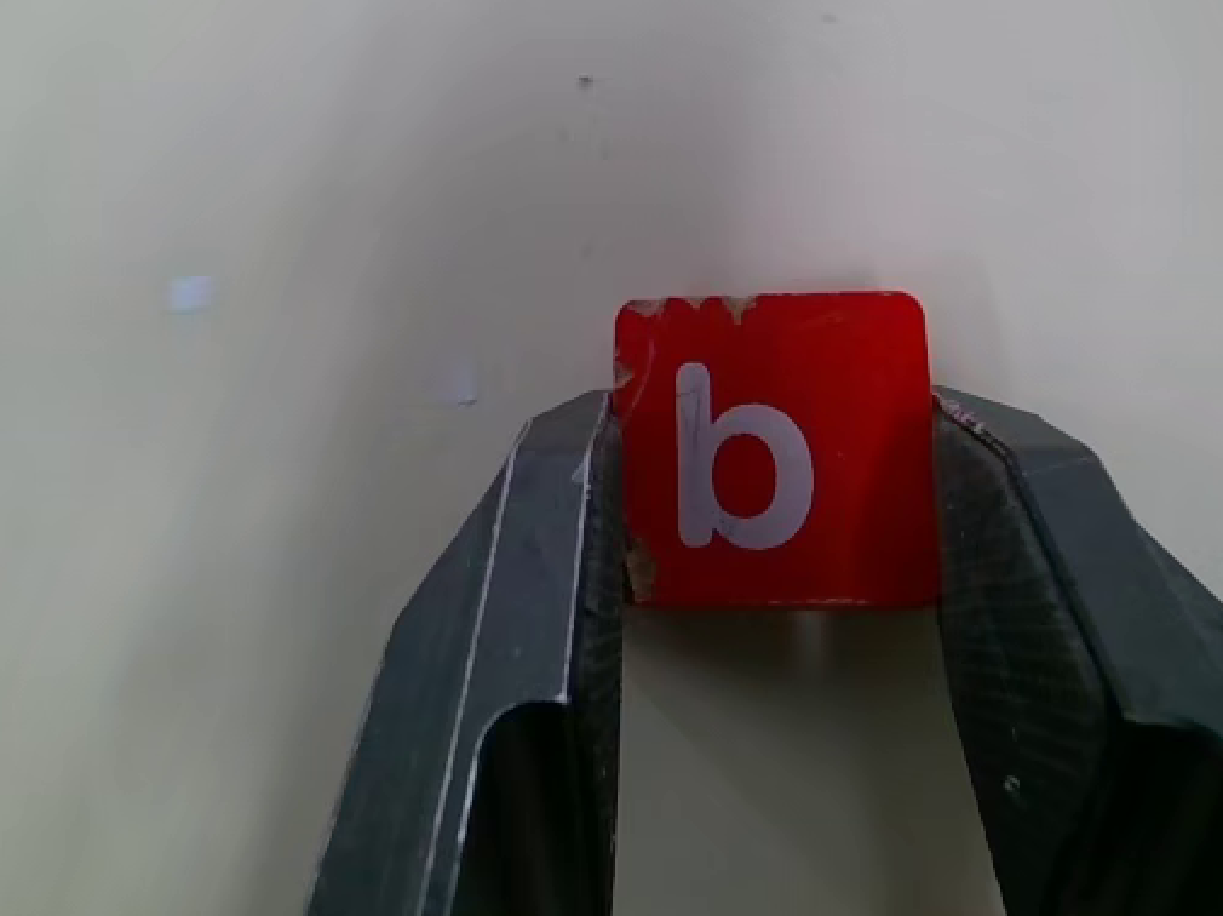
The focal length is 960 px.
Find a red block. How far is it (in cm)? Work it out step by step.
Location: (776, 408)
Opposite edges: (769, 295), (780, 605)
Span in pixels = √((780 - 769)² + (605 - 295)²) = 310 px
Real span ≈ 3.1 cm
Distance = focal length × real span / span in pixels = 960 × 3.1 / 310 = 9.6 cm
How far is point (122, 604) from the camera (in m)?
0.106
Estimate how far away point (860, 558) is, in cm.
9.1
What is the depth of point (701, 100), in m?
0.129
